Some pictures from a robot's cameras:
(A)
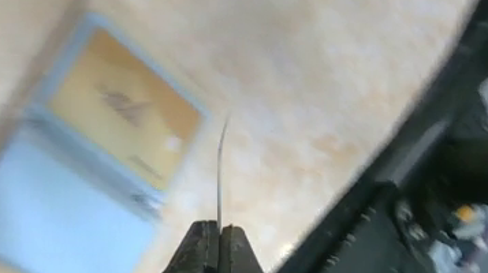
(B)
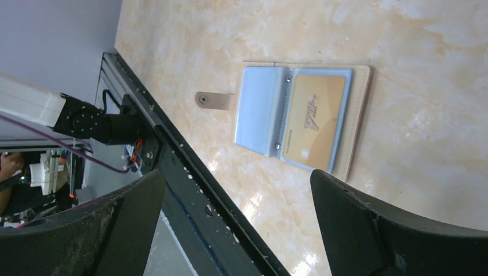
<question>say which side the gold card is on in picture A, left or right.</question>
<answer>left</answer>
